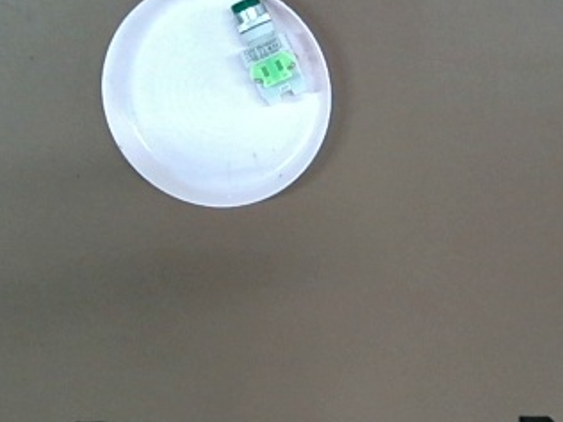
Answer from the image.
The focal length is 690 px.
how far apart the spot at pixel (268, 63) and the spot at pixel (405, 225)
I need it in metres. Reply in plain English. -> roughly 0.181m
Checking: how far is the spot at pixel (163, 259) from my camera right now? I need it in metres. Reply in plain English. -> About 0.631m.
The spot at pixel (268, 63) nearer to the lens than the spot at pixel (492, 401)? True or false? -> true
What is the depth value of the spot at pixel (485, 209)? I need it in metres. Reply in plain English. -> That's 0.577m.
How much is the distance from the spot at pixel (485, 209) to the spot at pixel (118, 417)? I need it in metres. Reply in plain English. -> Around 0.396m.
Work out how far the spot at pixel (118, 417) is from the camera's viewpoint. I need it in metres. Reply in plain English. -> It's about 0.685m away.
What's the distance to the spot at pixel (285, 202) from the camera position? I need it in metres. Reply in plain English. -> I'd say 0.600m.
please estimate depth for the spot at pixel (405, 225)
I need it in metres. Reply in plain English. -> 0.591m.
